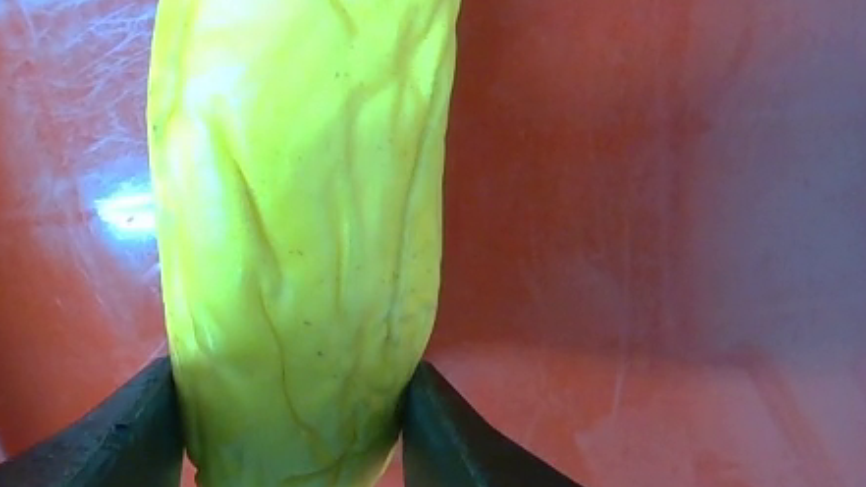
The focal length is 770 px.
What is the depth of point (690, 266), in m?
0.150
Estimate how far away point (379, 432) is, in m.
0.132
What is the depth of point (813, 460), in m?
0.162
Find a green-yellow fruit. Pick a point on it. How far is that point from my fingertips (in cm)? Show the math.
Where the fingertips would meet: pixel (292, 378), depth ≈ 14.9 cm
Green-yellow fruit: pixel (301, 42), depth ≈ 10.1 cm
Forward = object depth - fingertip depth = 10.1 - 14.9 = -4.8 cm
Right of the fingertips ≈ 0.3 cm
Down from the fingertips ≈ -5.0 cm
Total distance = sqrt(forward^2 + right^2 + down^2) = sqrt((-4.8)^2 + 0.3^2 + (-5.0)^2) = 6.9 cm
